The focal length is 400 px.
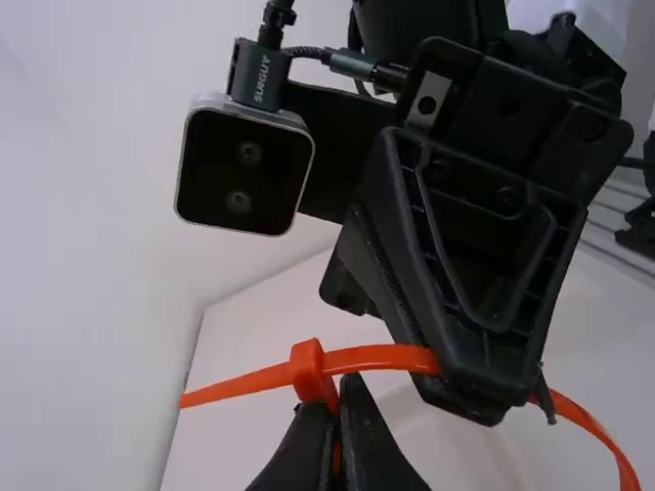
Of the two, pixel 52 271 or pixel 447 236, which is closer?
pixel 447 236

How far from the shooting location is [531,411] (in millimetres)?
399

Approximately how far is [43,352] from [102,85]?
1.698ft

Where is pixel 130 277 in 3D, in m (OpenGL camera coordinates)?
(-0.383, -0.052, -0.738)

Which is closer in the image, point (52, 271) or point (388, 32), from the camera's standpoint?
point (388, 32)

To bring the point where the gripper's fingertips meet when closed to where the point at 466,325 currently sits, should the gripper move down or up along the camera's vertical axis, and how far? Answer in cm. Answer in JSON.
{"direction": "up", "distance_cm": 2.0}

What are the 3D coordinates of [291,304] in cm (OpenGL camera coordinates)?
(-9.1, -11.0, -80.6)

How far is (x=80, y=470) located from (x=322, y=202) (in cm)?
48.8

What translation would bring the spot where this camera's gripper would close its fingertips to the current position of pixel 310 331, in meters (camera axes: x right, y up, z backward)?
(-0.045, -0.109, -0.600)

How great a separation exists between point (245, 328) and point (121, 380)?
0.260 meters

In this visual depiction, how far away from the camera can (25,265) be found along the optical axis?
0.516 meters

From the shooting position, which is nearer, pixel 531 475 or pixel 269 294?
pixel 531 475

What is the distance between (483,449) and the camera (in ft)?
1.272

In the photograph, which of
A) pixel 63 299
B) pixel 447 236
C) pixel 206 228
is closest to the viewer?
pixel 447 236

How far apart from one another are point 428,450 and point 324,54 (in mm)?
393

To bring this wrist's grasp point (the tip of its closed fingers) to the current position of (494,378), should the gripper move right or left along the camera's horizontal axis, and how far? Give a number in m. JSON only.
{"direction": "right", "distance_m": 0.026}

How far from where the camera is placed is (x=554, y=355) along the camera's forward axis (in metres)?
0.444

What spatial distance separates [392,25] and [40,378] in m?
0.521

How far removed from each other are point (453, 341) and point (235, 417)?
0.591m

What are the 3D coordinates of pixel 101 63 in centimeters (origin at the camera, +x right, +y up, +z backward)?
(-43.5, 34.4, -73.3)

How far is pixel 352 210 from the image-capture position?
127mm

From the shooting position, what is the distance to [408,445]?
1.394 feet

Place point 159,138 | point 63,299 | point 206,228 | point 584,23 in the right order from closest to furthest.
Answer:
1. point 584,23
2. point 63,299
3. point 159,138
4. point 206,228

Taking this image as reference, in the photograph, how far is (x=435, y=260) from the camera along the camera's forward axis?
8.6cm

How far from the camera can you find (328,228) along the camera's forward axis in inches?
37.03

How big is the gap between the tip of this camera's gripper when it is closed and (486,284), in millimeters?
56

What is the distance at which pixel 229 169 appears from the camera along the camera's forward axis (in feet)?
0.436
